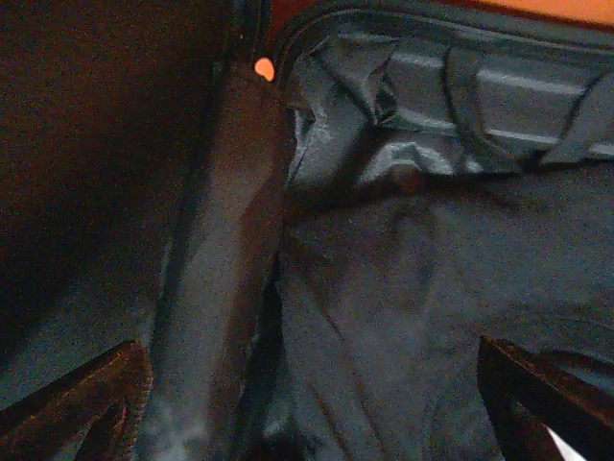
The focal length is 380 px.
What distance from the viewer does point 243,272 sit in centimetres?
17.7

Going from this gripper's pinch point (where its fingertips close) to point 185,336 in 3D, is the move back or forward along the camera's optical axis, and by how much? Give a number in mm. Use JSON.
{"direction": "forward", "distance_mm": 68}

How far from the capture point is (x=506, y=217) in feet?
0.777

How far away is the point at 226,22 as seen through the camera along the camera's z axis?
180 mm

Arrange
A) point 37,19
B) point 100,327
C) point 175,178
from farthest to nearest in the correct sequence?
1. point 175,178
2. point 100,327
3. point 37,19

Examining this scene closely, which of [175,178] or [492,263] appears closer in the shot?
[175,178]

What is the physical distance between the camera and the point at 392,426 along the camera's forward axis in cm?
20.6

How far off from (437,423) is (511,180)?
15.7cm

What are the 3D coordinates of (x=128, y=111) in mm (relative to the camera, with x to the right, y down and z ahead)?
(-66, -43, 137)

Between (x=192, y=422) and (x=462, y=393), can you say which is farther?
(x=462, y=393)

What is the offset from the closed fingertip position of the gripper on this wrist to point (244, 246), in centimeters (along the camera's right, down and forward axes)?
(-3.2, -2.5, 8.2)

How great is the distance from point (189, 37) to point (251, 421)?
199mm

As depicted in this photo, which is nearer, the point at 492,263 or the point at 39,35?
the point at 39,35

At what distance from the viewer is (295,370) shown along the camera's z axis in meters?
0.198

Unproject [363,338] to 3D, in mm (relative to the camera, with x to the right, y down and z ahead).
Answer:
(31, 61, 209)

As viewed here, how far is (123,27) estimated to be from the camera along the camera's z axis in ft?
0.423

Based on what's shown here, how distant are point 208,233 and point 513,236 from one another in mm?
187

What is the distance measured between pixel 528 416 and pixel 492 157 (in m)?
0.199

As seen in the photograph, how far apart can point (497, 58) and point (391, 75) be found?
0.061 meters

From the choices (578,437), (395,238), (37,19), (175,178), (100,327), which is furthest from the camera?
(395,238)

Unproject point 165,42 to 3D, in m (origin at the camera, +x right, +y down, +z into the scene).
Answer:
(-0.056, -0.074, 0.147)

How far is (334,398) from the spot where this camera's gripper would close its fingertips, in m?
0.117

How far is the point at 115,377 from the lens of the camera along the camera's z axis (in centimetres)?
8.0

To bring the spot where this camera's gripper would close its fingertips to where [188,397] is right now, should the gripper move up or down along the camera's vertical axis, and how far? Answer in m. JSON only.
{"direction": "down", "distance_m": 0.039}

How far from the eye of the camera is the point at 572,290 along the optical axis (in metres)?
0.234

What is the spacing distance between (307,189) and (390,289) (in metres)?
0.085

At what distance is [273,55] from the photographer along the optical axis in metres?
0.201
